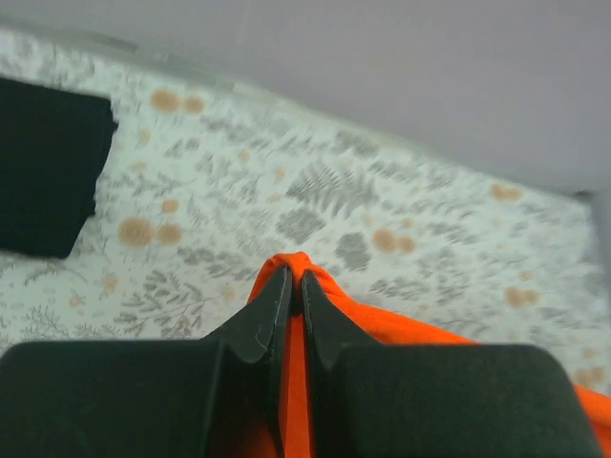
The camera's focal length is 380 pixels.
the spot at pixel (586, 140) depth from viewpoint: 64.5 centimetres.
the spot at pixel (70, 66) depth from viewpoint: 50.4 centimetres.
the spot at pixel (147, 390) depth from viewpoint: 3.1 centimetres.
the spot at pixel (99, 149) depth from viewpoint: 46.4 centimetres.
